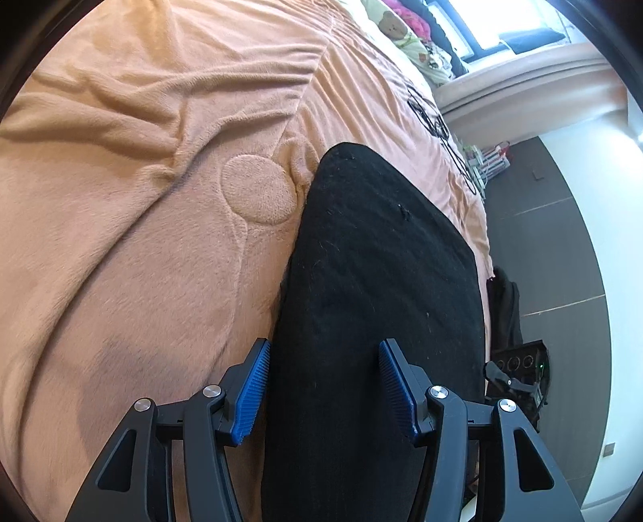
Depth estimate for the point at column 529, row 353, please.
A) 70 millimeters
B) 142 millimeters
B) 142 millimeters
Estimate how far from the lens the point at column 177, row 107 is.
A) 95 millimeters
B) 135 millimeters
A) 95 millimeters
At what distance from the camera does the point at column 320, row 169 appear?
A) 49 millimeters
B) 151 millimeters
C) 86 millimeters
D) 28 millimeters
B) 151 millimeters
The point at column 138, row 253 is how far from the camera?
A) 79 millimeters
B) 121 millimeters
A) 79 millimeters
